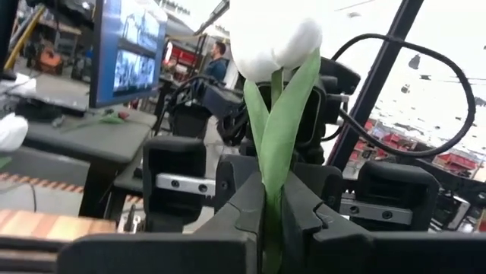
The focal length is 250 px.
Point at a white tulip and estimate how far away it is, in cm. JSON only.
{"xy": [276, 30], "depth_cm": 9.1}
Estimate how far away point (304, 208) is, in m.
0.071
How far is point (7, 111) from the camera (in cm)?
72.0
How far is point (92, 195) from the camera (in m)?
0.756
